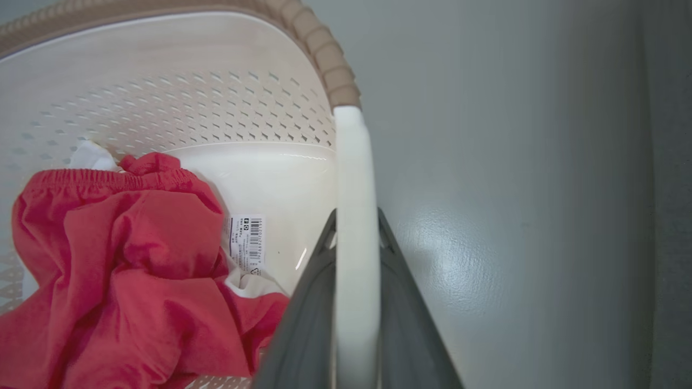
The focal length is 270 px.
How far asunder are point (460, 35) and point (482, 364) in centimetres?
27.3

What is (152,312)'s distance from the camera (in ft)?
0.542

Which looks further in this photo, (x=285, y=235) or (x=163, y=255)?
(x=285, y=235)

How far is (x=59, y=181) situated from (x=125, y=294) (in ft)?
0.329

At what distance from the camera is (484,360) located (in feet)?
0.640

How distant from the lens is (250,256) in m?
0.233

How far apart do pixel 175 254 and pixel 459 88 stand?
0.858ft

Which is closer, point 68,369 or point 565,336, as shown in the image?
point 68,369

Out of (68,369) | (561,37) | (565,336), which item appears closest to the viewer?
(68,369)

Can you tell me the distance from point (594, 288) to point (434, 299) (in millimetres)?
113

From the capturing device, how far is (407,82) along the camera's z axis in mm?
238

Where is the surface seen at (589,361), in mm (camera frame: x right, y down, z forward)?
(174, 120, 179)

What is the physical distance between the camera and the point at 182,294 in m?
0.175

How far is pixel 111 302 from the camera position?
0.558 feet

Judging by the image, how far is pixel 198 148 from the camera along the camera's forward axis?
0.248 m

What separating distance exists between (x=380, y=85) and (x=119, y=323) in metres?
0.267

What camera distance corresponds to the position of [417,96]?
234 millimetres

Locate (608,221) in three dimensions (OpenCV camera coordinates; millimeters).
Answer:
(194, 21, 188)

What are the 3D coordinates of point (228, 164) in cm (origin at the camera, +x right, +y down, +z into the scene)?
(-11.0, -2.8, 25.1)

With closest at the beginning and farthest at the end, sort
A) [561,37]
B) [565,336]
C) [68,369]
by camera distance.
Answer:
[68,369] → [565,336] → [561,37]

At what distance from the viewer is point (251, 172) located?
24.7 centimetres

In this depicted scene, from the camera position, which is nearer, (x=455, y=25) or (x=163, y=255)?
(x=163, y=255)

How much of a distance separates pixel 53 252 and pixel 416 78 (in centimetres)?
29.9
